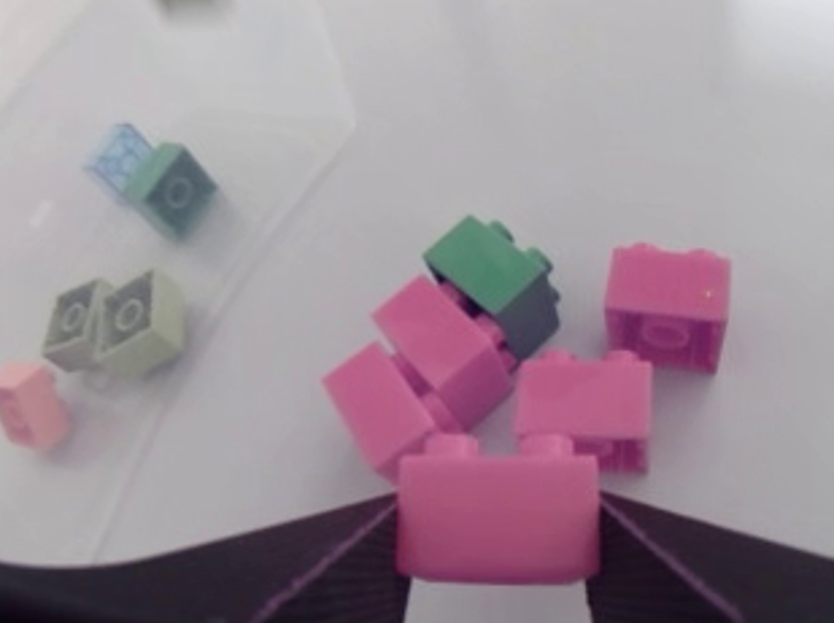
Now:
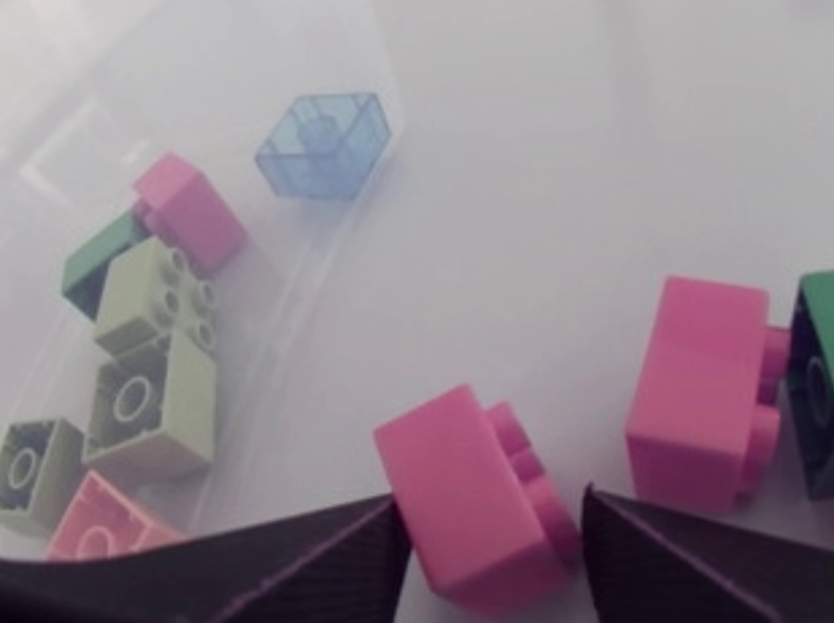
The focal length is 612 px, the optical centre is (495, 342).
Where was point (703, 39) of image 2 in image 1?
[457, 60]
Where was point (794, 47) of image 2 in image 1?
[530, 53]
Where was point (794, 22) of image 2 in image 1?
[535, 29]
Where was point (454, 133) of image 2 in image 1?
[275, 172]
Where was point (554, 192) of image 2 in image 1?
[341, 209]
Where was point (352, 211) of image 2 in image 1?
[209, 244]
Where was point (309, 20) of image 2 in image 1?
[163, 77]
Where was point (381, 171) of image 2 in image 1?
[227, 209]
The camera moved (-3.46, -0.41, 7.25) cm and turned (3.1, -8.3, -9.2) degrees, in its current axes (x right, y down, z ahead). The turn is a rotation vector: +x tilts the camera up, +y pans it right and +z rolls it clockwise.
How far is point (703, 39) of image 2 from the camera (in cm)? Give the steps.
Match in image 1: (457, 60)
Lens distortion: too large to triangulate
Depth ≈ 19.5 cm
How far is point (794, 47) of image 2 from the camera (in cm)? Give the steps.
Match in image 1: (530, 53)
Lens distortion: too large to triangulate
Depth ≈ 18.1 cm
